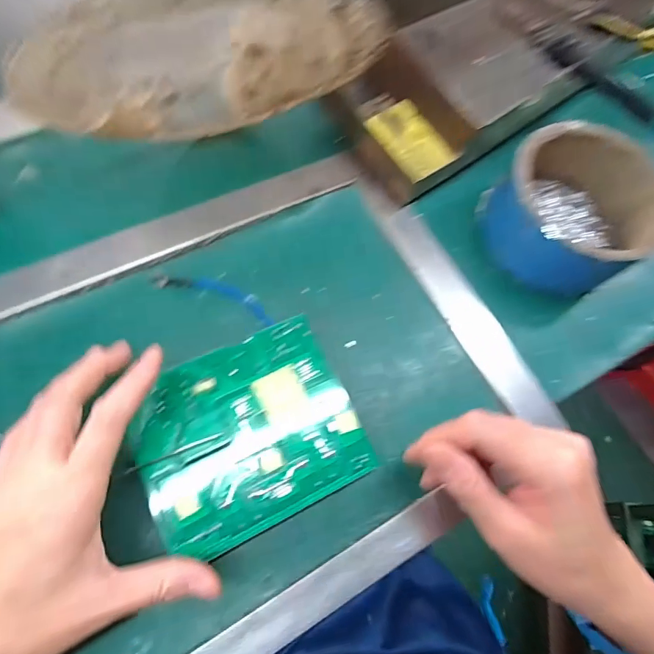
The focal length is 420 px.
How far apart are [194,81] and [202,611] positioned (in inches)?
14.58

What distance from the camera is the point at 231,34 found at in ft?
1.020

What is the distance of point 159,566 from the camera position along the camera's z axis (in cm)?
20.3

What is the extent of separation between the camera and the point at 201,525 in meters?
0.240

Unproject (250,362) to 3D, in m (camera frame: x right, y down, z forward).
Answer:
(-0.050, 0.024, 0.277)

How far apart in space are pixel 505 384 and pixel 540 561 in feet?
0.420

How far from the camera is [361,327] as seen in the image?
0.318 metres

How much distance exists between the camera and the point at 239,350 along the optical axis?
278 millimetres

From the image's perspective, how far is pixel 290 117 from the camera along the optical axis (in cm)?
36.7

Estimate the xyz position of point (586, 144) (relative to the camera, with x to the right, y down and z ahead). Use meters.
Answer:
(0.213, -0.149, 0.341)

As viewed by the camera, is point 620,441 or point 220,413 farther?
point 620,441

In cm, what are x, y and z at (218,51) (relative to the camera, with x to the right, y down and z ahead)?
(-8.3, -21.0, 31.9)

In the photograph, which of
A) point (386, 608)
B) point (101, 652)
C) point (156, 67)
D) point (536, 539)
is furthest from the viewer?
point (386, 608)

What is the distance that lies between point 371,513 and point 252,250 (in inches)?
8.31

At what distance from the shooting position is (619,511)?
72.2cm

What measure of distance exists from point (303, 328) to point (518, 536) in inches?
6.78

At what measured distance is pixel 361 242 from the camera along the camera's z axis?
13.39 inches

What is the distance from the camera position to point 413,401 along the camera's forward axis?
0.994 ft

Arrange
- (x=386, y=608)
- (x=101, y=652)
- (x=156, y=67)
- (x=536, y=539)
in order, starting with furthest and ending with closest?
(x=386, y=608), (x=156, y=67), (x=101, y=652), (x=536, y=539)

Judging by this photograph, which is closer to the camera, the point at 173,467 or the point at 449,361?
the point at 173,467

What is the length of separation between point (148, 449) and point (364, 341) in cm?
16.2

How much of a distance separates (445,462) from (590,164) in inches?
11.48
